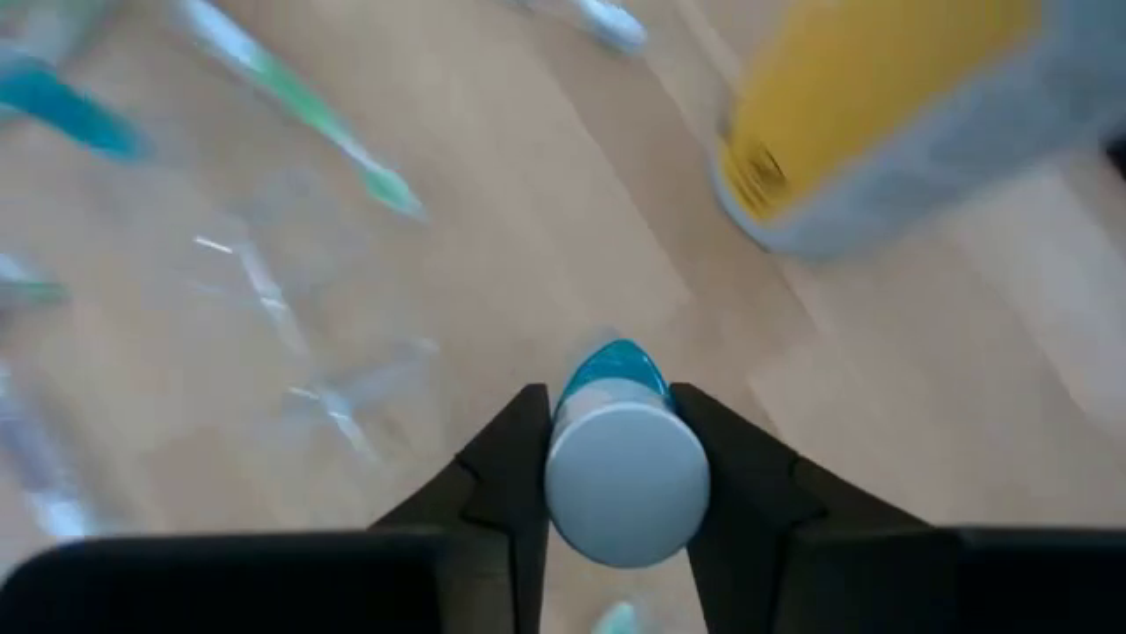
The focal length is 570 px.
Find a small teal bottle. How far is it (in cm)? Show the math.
Location: (616, 448)
Opposite edges: (547, 502), (684, 423)
Size in pixels = √((684 − 547)² + (502 − 423)²) = 158 px
True size ≈ 2.1 cm
Depth = focal length × true size / size in pixels = 570 × 2.1 / 158 = 7.6 cm
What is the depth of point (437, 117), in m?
0.309
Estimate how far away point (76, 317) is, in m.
0.288
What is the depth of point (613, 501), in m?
0.076
